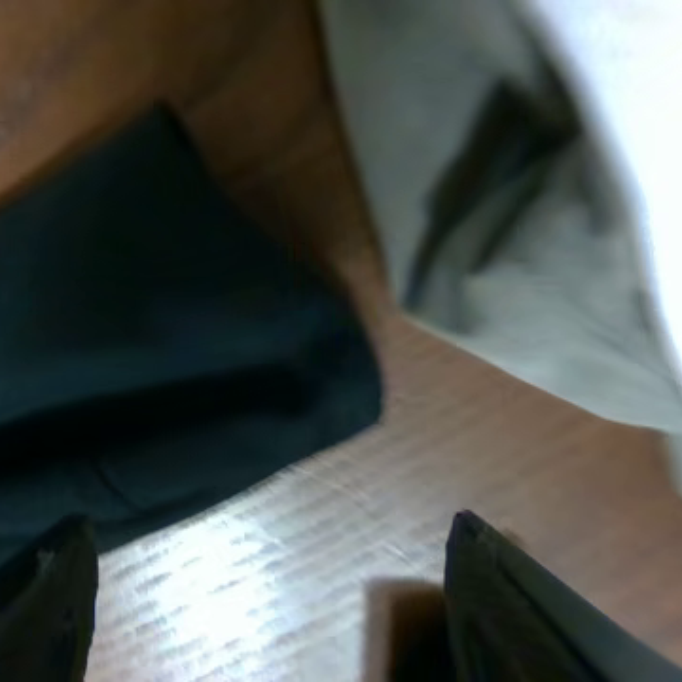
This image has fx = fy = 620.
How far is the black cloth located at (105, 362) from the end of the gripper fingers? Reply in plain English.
The distance from the fingertips to the black cloth located at (105, 362) is 74 millimeters.
